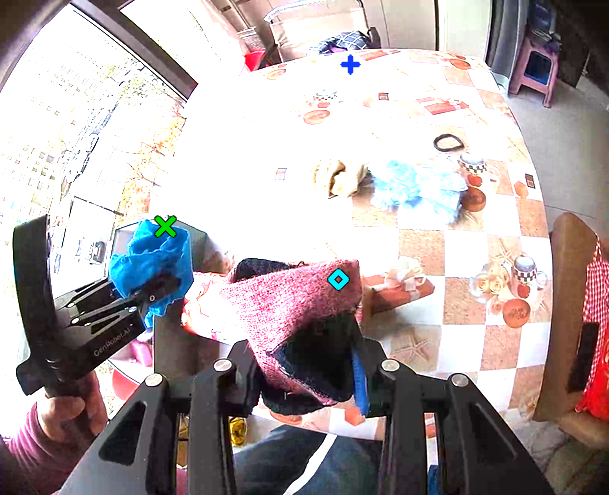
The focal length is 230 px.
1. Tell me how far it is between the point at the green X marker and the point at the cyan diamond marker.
6.4 inches
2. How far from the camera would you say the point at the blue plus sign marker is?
14.5 inches
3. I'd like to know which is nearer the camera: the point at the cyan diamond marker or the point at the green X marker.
The point at the cyan diamond marker
